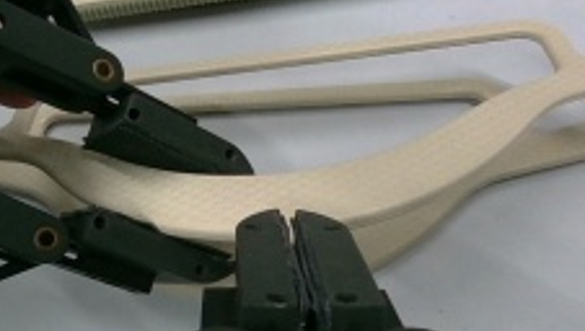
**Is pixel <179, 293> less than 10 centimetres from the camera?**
No

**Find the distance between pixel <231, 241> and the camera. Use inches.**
4.3 inches

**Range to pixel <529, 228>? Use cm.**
15.4 centimetres

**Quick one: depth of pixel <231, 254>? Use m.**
0.122 metres

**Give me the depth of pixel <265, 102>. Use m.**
0.183 metres

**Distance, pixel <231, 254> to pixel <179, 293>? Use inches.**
1.5 inches

